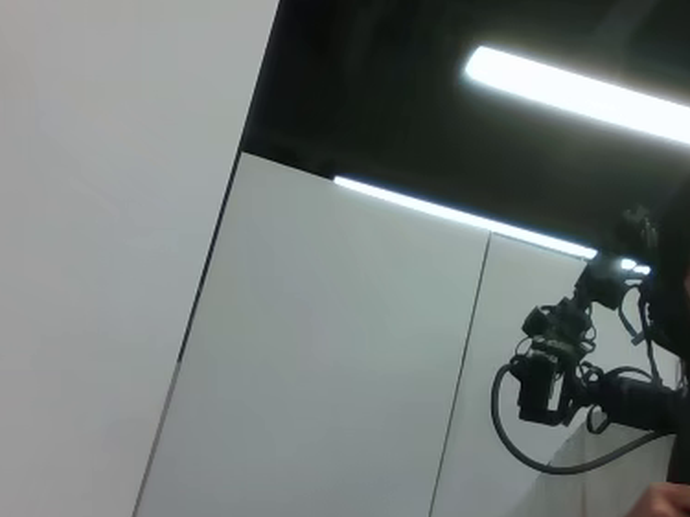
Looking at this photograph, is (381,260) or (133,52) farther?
(381,260)

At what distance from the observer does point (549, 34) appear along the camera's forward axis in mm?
3532

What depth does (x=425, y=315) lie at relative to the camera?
1482 mm

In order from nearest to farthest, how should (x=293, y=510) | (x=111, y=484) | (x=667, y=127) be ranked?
(x=111, y=484), (x=293, y=510), (x=667, y=127)

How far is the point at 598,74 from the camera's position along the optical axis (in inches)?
144.97

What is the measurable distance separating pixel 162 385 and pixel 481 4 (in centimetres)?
279.5

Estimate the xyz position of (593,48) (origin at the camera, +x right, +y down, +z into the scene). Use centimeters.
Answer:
(78.6, -66.4, 355.7)

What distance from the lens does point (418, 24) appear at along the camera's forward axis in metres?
3.584

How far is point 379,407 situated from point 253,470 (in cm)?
18.3

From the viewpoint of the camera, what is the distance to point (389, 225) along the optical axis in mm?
1503

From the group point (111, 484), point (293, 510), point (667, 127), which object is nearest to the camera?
point (111, 484)

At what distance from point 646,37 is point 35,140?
2.872 m

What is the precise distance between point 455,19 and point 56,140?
2770 millimetres

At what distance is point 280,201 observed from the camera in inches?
57.90

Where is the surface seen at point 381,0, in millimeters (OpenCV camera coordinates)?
(114, -790, 3488)

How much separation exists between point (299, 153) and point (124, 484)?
3562mm

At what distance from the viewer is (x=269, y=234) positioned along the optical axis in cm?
145.4

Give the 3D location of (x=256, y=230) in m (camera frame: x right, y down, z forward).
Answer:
(-0.113, -0.035, 1.450)

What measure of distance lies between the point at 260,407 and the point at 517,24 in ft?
7.907

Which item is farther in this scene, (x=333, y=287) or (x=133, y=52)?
(x=333, y=287)

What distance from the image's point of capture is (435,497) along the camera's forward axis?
1.416 metres

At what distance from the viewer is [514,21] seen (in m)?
3.506

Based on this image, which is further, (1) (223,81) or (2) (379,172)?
(2) (379,172)
